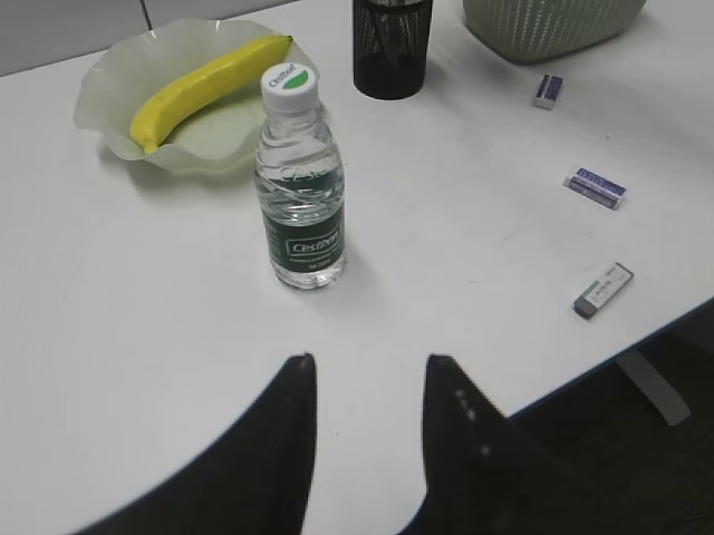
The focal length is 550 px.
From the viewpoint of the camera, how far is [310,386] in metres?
0.103

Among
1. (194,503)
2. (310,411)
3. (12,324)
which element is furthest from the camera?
(12,324)

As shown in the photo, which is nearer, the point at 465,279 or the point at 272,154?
the point at 272,154

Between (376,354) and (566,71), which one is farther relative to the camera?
(566,71)

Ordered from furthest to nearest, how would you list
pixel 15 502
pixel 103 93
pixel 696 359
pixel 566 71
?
1. pixel 696 359
2. pixel 566 71
3. pixel 103 93
4. pixel 15 502

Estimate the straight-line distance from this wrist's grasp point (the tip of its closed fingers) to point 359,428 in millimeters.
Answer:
243

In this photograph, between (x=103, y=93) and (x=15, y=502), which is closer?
(x=15, y=502)

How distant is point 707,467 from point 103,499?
111.1 cm

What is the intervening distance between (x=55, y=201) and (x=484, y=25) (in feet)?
1.530

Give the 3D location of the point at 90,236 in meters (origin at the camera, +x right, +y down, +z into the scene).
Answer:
(-0.217, -0.008, 0.450)

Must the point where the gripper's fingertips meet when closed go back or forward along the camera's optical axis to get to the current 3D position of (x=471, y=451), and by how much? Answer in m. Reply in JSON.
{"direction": "back", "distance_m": 0.040}

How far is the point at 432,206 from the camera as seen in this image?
0.472 meters

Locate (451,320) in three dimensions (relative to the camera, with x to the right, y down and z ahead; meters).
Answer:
(0.068, 0.054, 0.400)

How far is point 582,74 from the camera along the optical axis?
1.949 feet

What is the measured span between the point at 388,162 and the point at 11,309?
32.5cm

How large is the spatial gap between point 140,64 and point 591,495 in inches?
22.39

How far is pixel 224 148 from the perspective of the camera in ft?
1.699

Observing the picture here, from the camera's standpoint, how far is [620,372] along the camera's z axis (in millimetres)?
1162

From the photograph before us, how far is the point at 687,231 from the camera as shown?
1.488ft

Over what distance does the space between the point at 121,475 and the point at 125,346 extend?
0.294 feet

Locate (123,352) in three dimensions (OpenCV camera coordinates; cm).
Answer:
(-16.3, 7.4, 38.4)

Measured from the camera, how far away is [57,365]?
37.8 cm

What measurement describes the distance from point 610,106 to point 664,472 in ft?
2.637

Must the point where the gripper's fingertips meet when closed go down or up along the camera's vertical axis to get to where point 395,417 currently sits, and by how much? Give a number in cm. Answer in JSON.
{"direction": "down", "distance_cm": 7.5}

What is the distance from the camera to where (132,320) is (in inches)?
15.75

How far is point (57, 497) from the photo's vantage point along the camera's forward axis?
1.063 ft

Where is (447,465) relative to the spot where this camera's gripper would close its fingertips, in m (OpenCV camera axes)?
(0.013, 0.002, -0.026)
